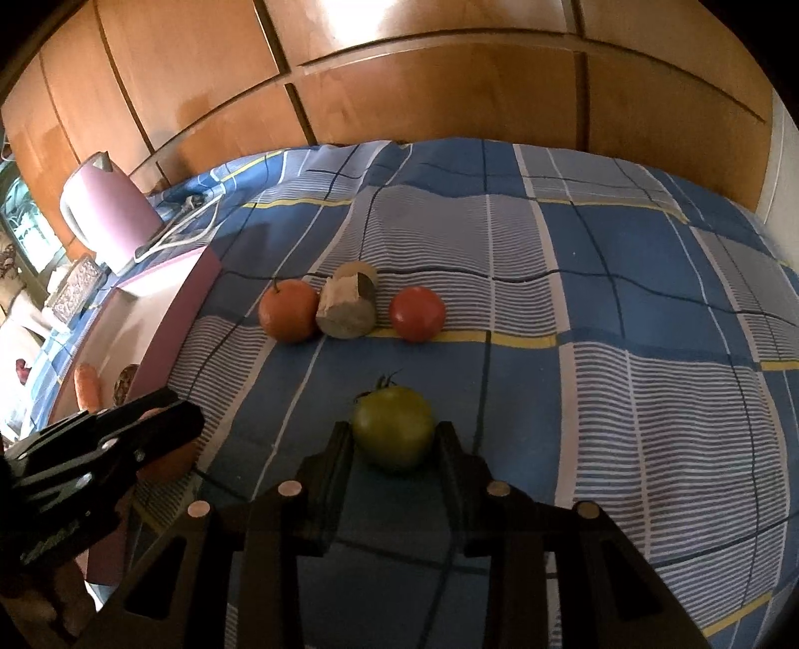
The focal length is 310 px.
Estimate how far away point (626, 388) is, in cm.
11.5
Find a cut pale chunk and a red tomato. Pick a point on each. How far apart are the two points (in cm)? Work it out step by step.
Cut pale chunk: pixel (348, 310), depth ≈ 15.7 cm
Red tomato: pixel (417, 313), depth ≈ 15.0 cm
Gap in the image plane ≈ 3.5 cm
Depth gap = 15.7 − 15.0 = 0.7 cm
Distance = √(gap in the image plane² + depth gap²) = √(3.5² + 0.7²) = 3.6 cm
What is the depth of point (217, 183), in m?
0.440
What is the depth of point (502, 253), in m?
0.187
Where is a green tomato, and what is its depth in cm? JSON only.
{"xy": [393, 427], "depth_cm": 10.7}
